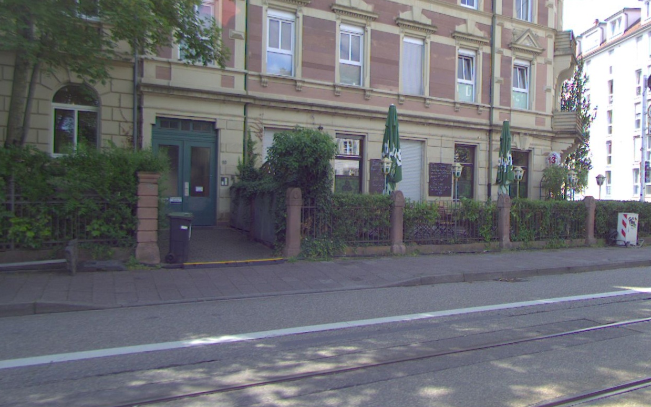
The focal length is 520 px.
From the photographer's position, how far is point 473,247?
1336 centimetres

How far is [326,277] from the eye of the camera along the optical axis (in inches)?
375

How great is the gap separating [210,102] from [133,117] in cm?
220

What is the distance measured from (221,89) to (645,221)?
14777mm

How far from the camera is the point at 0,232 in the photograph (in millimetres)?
10263

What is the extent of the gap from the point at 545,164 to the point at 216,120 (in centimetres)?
1428

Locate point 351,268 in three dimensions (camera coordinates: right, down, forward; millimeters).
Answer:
(524, 1220, 10135)

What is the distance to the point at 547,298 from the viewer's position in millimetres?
7414

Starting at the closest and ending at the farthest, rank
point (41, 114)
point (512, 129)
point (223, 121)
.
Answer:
1. point (41, 114)
2. point (223, 121)
3. point (512, 129)

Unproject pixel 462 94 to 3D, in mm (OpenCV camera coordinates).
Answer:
(5649, -4317, 20752)

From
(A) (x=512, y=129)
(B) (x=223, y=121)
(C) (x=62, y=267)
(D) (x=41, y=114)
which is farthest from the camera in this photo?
(A) (x=512, y=129)

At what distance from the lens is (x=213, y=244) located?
1272cm

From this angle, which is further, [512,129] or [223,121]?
[512,129]

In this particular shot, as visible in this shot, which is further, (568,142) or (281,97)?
(568,142)

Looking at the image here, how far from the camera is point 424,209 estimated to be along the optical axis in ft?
41.9

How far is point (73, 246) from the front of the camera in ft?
32.1

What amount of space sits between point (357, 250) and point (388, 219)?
110 cm

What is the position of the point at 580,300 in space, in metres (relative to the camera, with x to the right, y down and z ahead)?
(3.78, 1.38, 7.30)

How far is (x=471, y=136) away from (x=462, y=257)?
33.2 feet

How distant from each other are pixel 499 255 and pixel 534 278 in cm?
244

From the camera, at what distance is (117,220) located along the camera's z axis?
405 inches

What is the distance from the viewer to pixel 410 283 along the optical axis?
925 centimetres

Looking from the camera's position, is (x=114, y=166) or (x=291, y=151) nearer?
(x=114, y=166)
